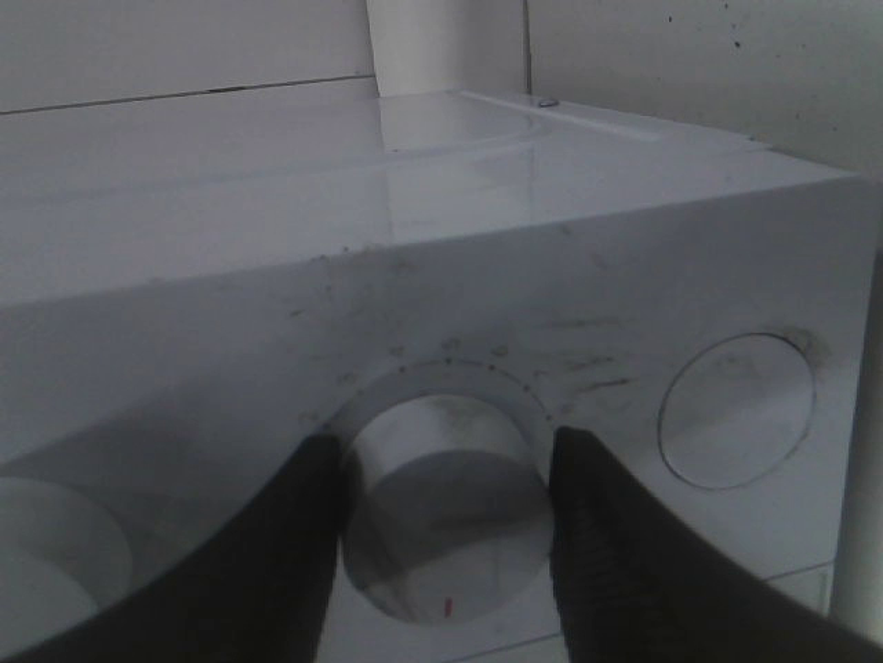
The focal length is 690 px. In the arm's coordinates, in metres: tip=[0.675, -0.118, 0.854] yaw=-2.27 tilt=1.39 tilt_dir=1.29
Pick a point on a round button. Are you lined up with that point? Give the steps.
Round button: pixel (737, 408)
Going straight down, the gripper lands at: (442, 483)
Gap right in the image ~ -0.010 m (measured in the arm's xy plane; from this camera angle, the point appears right of the landing spot)
Gap up in the image ~ -0.007 m (measured in the arm's xy plane; from this camera angle, the point appears above the landing spot)
Image right, in the arm's axes = (cos(yaw), sin(yaw)) = (cos(-2.27), sin(-2.27)) = (-0.644, -0.765)
Image up, in the arm's axes = (-sin(yaw), cos(yaw)) = (0.765, -0.644)
Move = gap right * image right + gap up * image up = -0.010 * (-0.644, -0.765) + (-0.007) * (0.765, -0.644) = (0.001, 0.012) m
Goal = tip + move = (0.675, -0.118) + (0.001, 0.012) = (0.676, -0.106) m
Distance to move = sqrt(0.001**2 + 0.012**2) = 0.012 m
Lined up (within 0.02 m)? 0.012 < 0.02, so yes
